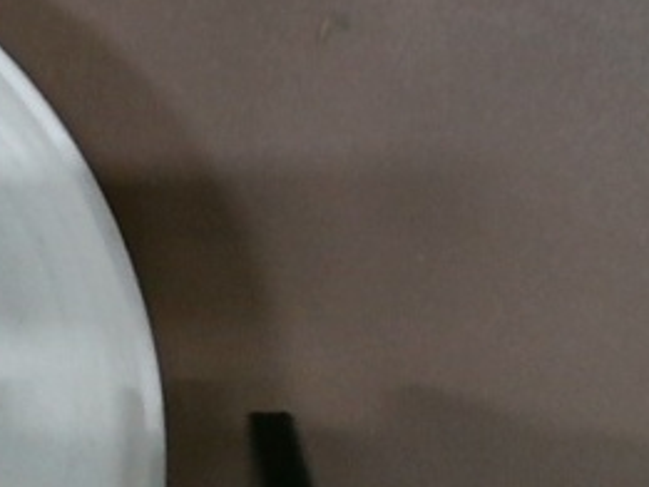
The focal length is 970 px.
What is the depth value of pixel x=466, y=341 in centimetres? Its depth is about 18.2 cm.
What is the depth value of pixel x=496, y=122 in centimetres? Its depth is about 17.5 cm.
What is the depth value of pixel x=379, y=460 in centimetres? Its depth is about 18.7 cm.
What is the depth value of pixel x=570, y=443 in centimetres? Its depth is about 18.2 cm.
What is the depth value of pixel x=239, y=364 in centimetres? Its depth is about 18.8 cm.
